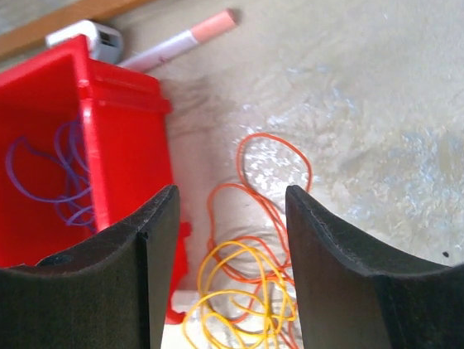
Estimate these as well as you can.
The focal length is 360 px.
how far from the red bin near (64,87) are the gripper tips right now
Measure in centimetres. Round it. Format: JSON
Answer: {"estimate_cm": 16}
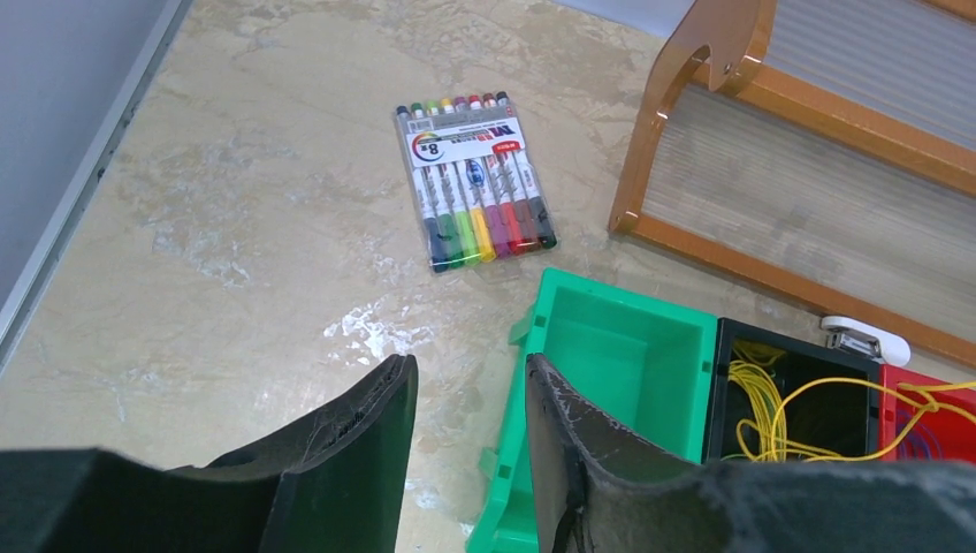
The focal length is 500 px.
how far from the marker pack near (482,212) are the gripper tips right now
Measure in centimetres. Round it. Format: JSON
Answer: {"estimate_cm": 25}
